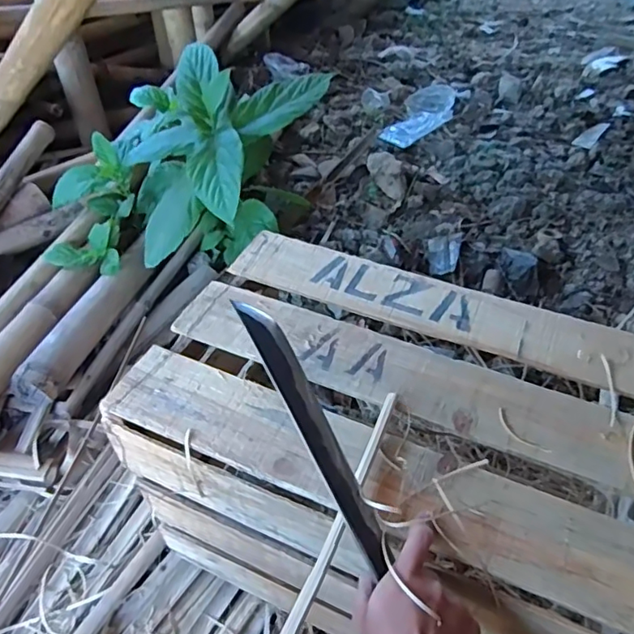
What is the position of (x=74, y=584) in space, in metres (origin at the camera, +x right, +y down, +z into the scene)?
(-0.350, 0.387, 0.762)

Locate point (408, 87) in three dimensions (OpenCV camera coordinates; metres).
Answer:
(0.318, -0.794, 1.962)

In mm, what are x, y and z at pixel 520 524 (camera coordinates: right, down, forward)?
(173, 177, 454)

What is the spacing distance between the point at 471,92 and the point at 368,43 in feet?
1.713

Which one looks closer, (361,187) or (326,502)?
(326,502)

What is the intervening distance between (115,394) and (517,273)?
3.307ft

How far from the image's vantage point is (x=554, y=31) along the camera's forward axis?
2.395 m

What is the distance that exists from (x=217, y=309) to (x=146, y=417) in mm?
164

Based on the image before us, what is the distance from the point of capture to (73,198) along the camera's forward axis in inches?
47.47

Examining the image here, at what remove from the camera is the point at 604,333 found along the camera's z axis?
61.6 centimetres

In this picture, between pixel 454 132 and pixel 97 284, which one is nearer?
pixel 97 284

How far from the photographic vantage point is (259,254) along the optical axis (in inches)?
28.72

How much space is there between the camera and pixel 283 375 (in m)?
0.484

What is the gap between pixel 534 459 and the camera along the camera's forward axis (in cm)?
50.0

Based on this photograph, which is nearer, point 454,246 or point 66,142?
point 454,246

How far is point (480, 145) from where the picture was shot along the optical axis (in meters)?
1.672

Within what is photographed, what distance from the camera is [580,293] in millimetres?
1257

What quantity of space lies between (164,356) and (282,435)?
0.174 metres

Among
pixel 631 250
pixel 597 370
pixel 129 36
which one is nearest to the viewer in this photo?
pixel 597 370

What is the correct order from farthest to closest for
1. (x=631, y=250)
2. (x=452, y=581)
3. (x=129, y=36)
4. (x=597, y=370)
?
1. (x=129, y=36)
2. (x=631, y=250)
3. (x=597, y=370)
4. (x=452, y=581)

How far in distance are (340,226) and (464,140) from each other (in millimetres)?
554

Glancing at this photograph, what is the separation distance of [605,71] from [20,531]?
2315 mm

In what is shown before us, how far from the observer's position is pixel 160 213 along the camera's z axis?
1.064 metres
